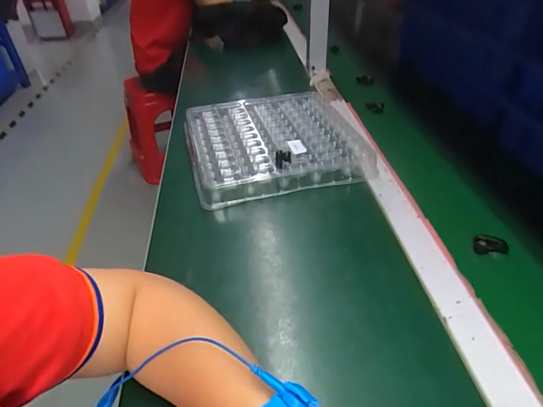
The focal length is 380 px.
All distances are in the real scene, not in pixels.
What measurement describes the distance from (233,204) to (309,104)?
0.28 meters

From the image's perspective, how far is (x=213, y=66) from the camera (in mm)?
1204

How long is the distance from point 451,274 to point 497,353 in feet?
0.32

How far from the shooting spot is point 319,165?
55.1 centimetres

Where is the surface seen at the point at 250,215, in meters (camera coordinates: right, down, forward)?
(-0.028, 0.015, 0.510)

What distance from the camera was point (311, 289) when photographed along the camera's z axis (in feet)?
1.32

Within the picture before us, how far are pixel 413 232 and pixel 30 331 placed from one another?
0.40m

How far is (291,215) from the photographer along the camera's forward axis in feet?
1.65

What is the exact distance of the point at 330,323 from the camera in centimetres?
37.8

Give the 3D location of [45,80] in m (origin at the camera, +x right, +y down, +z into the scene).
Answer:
(-1.235, -0.673, 2.098)

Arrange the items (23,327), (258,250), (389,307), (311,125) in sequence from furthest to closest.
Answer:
(311,125)
(258,250)
(389,307)
(23,327)

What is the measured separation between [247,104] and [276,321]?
0.42 metres

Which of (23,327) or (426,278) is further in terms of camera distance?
(426,278)

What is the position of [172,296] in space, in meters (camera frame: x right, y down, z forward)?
(-0.082, 0.077, 0.318)

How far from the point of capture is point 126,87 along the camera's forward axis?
1488 mm

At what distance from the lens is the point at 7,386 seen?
0.717ft

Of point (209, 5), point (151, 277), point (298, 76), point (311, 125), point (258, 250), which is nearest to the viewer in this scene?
point (151, 277)

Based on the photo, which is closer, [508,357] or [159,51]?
[508,357]

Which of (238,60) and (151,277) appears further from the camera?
(238,60)

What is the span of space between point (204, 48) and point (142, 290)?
91.0 cm

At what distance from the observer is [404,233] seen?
1.540ft

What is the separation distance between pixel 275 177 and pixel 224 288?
17.5 cm

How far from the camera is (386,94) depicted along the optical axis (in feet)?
3.51
